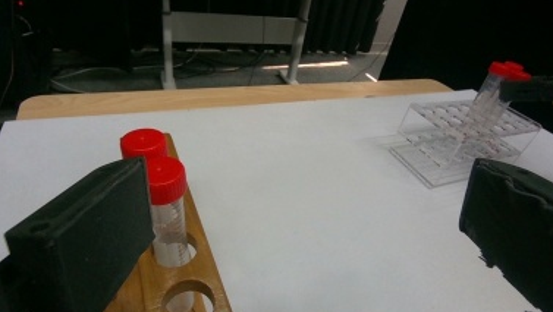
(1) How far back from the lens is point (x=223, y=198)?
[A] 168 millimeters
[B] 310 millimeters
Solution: [B] 310 millimeters
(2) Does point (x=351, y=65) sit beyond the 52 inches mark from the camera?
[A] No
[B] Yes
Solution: [B] Yes
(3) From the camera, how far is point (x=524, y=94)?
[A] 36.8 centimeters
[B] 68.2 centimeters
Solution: [A] 36.8 centimeters
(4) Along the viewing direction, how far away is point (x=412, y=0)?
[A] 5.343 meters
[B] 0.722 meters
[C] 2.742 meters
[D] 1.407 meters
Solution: [D] 1.407 meters
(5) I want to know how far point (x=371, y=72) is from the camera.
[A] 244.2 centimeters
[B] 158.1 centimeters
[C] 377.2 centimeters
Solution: [A] 244.2 centimeters
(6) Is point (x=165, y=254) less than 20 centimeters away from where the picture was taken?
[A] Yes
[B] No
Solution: [A] Yes
